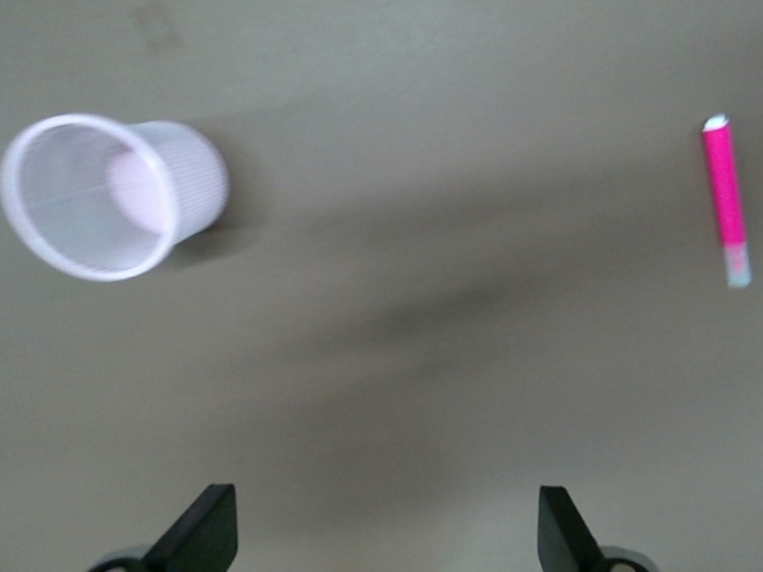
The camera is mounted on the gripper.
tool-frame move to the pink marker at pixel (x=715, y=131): right by 8.6 in, then up by 6.5 in, then forward by 8.4 in
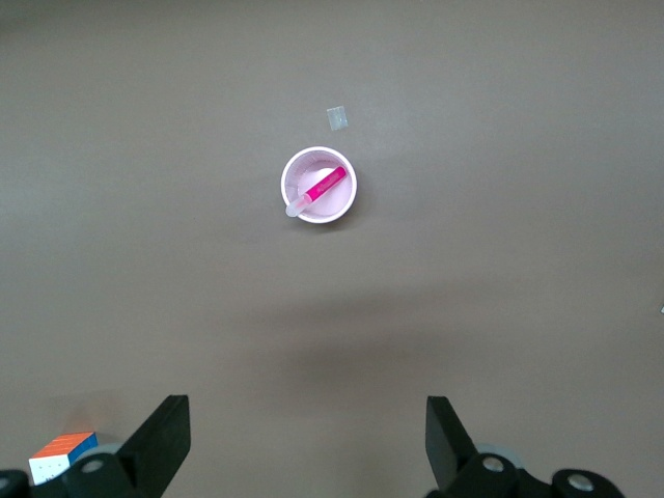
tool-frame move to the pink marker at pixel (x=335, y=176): right by 0.4 in, then up by 5.1 in, then forward by 14.5 in
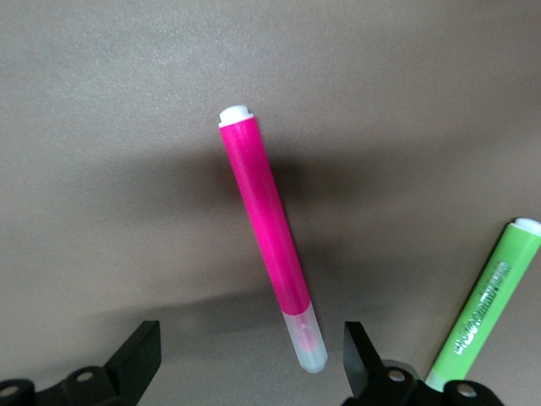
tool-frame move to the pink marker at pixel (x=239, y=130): left by 0.1 in, then up by 3.8 in, then back by 0.8 in
